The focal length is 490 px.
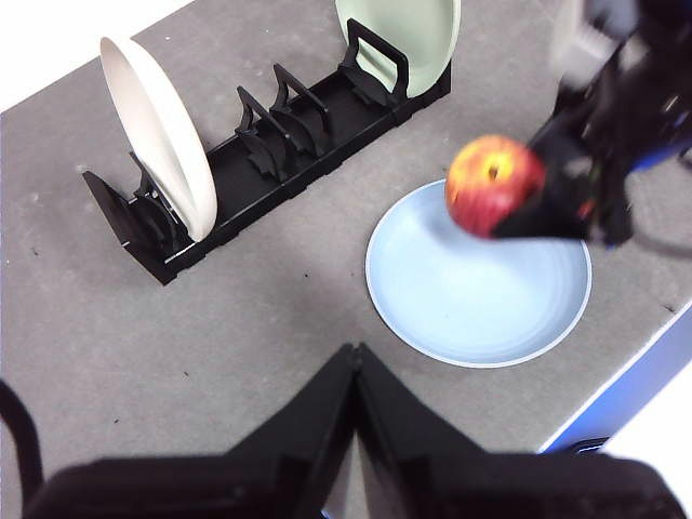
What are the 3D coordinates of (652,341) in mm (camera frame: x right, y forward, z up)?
(250, 414, -68)

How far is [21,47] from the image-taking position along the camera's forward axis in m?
0.670

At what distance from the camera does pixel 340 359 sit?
4.59 inches

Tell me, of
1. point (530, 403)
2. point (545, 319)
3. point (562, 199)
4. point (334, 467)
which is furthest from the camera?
point (545, 319)

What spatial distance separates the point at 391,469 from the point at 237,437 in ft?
1.274

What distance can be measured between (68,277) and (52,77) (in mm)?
363

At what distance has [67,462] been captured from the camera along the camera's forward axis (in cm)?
44.0

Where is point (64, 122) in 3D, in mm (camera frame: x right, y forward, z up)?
(-398, 678, 189)

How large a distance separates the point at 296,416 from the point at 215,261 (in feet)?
1.498

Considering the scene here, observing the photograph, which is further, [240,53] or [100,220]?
[240,53]

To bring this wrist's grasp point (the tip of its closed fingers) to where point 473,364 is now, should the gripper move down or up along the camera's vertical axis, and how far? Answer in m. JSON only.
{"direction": "down", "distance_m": 0.058}

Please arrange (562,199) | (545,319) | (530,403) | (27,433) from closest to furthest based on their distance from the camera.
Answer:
1. (562,199)
2. (530,403)
3. (545,319)
4. (27,433)

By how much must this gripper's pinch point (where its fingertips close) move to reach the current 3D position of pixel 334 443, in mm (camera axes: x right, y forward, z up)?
(-5, -32, -4)

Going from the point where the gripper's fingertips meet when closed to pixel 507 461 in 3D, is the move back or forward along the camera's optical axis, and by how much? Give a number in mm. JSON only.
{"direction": "back", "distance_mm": 67}

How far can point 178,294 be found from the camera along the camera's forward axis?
51.0cm

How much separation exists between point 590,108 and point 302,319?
299 millimetres

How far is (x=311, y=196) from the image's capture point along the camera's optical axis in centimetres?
54.7

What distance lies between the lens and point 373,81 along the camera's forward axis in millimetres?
596

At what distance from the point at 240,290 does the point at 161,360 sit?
0.100 metres

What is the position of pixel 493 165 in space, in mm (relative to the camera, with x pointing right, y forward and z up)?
(103, 363, 70)

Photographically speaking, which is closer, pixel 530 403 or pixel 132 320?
pixel 530 403

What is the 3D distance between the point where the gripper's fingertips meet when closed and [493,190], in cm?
27.4

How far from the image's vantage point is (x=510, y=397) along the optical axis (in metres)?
0.410

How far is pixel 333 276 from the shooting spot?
0.493 metres

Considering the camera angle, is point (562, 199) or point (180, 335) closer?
point (562, 199)

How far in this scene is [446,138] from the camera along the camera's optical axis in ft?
1.833

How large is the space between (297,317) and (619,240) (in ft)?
0.926
